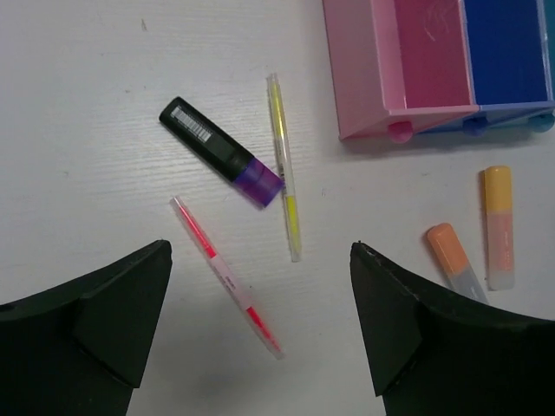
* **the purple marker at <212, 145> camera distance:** 25.1 centimeters
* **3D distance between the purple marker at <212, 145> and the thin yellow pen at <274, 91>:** 7.1 centimeters
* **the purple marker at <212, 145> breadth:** 2.7 centimeters
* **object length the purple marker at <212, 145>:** 10.3 centimeters
